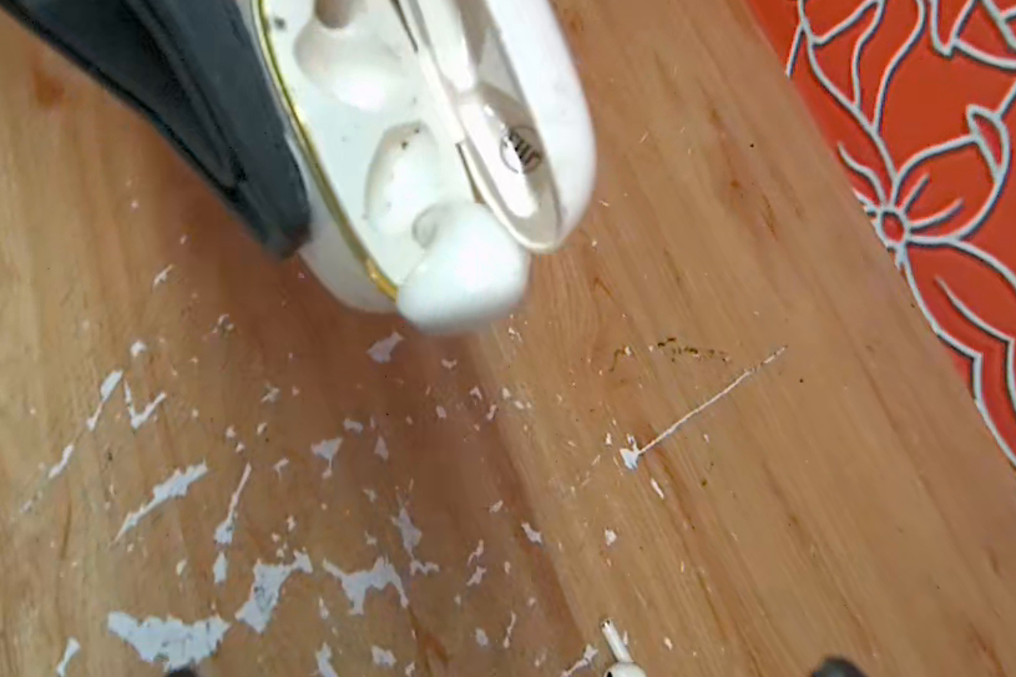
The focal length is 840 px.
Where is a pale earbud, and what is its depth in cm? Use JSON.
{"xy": [468, 281], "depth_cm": 11.7}
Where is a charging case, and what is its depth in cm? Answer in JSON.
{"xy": [443, 141], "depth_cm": 12.5}
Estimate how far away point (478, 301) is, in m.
0.118
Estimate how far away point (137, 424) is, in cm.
30.8
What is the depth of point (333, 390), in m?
0.359
